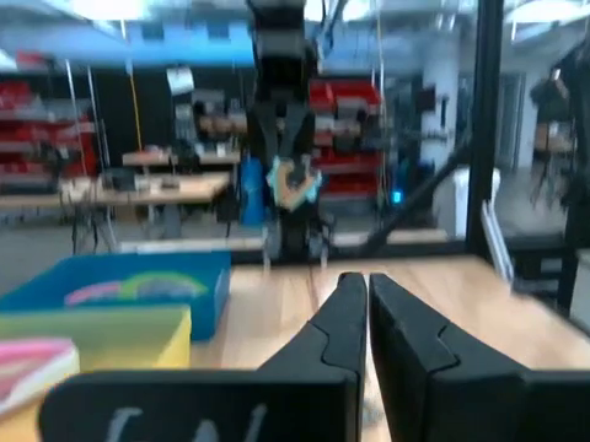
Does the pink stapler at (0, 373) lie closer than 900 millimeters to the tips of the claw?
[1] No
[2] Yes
[2]
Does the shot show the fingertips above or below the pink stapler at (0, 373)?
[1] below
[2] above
[2]
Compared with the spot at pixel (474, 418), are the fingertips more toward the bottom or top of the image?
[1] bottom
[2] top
[2]
